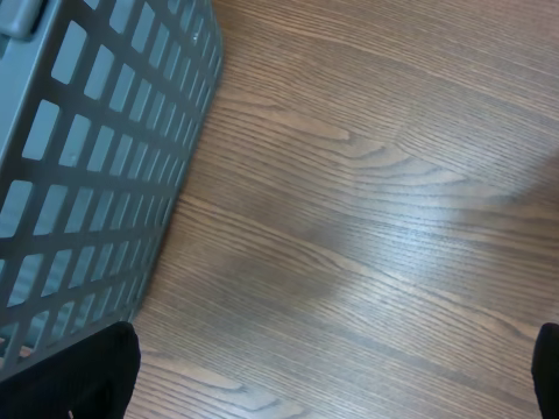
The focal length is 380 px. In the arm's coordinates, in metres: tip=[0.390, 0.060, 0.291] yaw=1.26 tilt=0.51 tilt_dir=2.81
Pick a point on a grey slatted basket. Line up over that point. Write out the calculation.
Grey slatted basket: at (84, 99)
Going straight down, the gripper lands at: (325, 259)
Gap right in the image ~ -0.118 m
Gap up in the image ~ 0.092 m
Image right, in the arm's axes = (cos(yaw), sin(yaw)) = (cos(1.26), sin(1.26)) = (0.306, 0.952)
Image up, in the arm's axes = (-sin(yaw), cos(yaw)) = (-0.952, 0.306)
Move = gap right * image right + gap up * image up = -0.118 * (0.306, 0.952) + 0.092 * (-0.952, 0.306) = (-0.124, -0.084) m
Target = tip + move = (0.390, 0.060) + (-0.124, -0.084) = (0.266, -0.024) m
Length of the move = sqrt((-0.124)**2 + (-0.084)**2) = 0.150 m
Lined up to begin with (within 0.02 m)? 0.150 >= 0.02, so no
